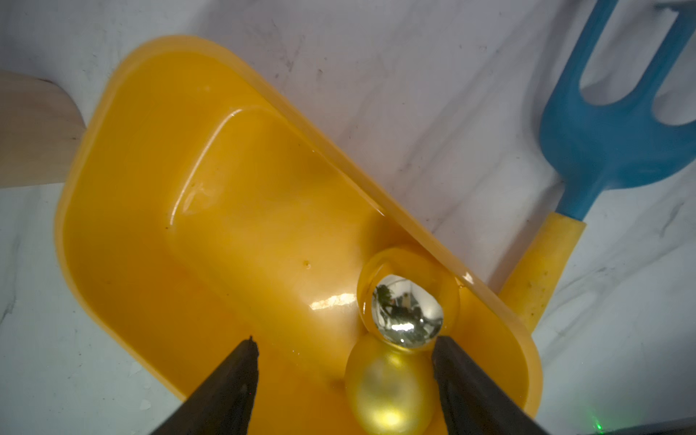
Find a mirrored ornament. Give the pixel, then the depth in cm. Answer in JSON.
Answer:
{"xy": [408, 310], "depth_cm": 12.6}

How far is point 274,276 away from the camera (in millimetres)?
190

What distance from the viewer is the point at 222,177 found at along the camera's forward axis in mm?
181

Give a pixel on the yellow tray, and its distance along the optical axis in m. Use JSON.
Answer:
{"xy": [189, 225], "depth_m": 0.193}

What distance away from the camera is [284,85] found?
0.533ft

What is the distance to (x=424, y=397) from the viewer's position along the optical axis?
0.420 feet

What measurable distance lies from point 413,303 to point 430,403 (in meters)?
0.05

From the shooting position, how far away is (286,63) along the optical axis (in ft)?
0.52

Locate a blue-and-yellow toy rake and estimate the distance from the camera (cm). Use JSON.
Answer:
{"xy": [602, 151], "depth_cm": 12.2}

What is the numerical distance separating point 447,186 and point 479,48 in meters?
0.07

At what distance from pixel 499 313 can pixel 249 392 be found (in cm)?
9.9

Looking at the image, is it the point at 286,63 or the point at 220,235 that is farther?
the point at 220,235

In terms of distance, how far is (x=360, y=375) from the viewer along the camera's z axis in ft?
0.46

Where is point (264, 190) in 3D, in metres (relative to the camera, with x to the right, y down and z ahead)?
(-0.058, -0.015, 0.177)

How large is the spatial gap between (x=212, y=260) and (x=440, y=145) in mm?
187

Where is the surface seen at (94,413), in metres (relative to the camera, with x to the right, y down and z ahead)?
(-0.274, 0.205, 0.268)

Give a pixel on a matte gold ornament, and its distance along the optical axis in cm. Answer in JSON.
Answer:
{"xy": [388, 388], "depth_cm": 13.0}

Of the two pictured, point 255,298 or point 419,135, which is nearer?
point 419,135

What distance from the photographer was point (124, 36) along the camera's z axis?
6.90 inches

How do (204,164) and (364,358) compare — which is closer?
(364,358)

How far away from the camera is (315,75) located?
0.16 meters
